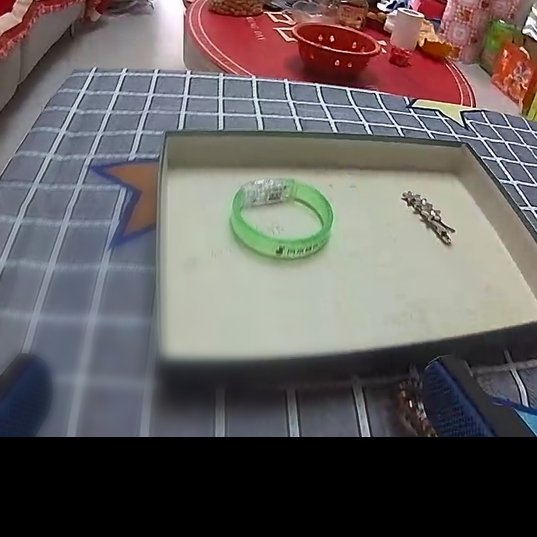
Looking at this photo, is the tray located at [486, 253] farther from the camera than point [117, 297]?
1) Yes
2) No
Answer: 1
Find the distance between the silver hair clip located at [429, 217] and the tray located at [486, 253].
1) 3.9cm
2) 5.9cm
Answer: 2
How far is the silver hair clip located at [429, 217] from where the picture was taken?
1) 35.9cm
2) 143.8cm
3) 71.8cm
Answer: 1
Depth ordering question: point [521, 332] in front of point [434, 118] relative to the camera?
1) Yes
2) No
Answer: 1
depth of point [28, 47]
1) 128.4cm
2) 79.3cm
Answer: 1
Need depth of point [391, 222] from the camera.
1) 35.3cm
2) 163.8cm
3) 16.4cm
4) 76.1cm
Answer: 1
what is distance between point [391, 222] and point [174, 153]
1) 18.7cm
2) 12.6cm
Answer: 1
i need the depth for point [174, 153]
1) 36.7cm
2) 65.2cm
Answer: 1
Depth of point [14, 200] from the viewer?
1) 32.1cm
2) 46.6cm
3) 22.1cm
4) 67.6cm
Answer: 1
